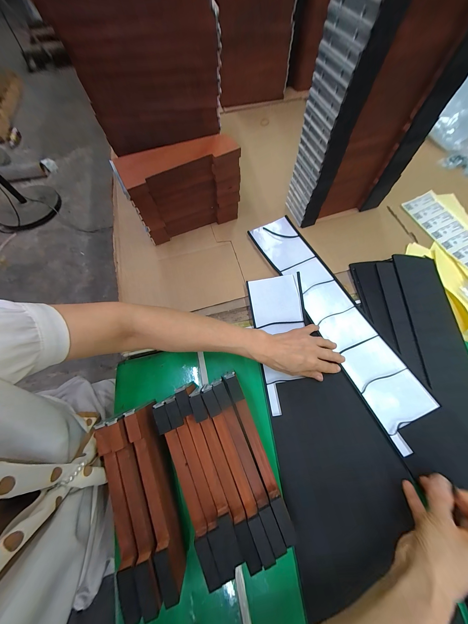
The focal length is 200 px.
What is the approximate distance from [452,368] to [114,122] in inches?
27.49

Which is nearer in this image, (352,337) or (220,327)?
(220,327)

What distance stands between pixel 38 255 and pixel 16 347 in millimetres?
1644

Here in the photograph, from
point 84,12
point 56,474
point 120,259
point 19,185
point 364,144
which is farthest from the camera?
point 19,185

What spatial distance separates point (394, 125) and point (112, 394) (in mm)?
751

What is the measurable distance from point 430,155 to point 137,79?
28.09 inches

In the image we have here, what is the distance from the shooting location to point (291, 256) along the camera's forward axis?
42.7 centimetres

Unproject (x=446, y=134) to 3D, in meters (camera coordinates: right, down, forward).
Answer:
(0.566, -0.472, 0.541)

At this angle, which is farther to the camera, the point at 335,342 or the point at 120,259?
the point at 120,259

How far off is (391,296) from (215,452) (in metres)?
0.410

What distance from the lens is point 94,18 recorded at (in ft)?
0.793

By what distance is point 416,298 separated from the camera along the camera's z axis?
0.386m

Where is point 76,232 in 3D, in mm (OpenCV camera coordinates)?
(-1049, -530, 1352)

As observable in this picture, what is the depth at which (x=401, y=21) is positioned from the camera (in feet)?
0.706

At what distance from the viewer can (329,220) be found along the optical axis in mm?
481

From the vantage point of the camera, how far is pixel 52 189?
1505 millimetres

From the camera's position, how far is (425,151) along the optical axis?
54.3cm

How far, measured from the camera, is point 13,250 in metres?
1.333

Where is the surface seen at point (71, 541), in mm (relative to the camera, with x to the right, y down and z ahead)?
(-150, 212, 188)

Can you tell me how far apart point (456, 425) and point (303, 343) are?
25.6cm

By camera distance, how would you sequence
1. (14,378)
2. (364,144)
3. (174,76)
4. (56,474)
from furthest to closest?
(364,144)
(174,76)
(56,474)
(14,378)

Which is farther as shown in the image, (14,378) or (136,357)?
(136,357)

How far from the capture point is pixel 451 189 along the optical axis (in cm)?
50.8
